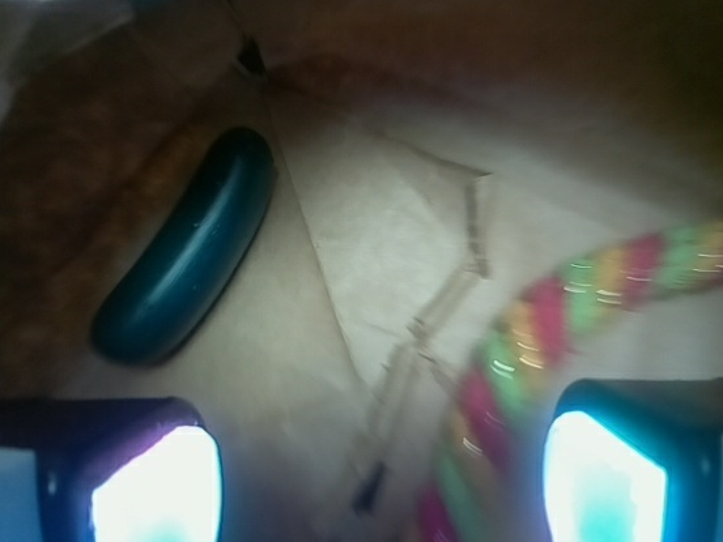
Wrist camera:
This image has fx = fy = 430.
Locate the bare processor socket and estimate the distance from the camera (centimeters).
no bare processor socket in view
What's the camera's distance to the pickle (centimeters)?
11.5 cm
